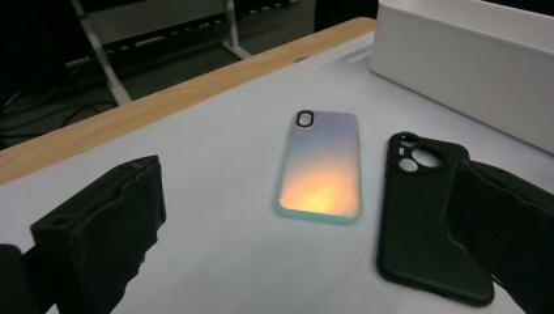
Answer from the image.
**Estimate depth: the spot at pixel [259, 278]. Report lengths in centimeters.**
21.0 cm

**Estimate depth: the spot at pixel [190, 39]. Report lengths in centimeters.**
202.5 cm

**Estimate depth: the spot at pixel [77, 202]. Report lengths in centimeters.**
6.2 cm

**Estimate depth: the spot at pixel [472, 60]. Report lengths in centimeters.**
30.0 cm

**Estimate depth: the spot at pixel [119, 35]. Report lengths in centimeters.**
144.7 cm

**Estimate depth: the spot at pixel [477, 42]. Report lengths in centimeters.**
28.7 cm

